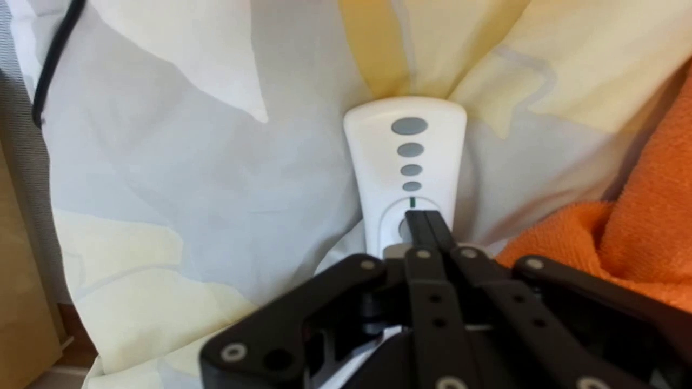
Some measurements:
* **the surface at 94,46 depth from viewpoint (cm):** 20.4
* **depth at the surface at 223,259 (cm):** 24.4
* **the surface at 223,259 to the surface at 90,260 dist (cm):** 9.1
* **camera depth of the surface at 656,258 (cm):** 16.3
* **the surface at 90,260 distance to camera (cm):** 25.7
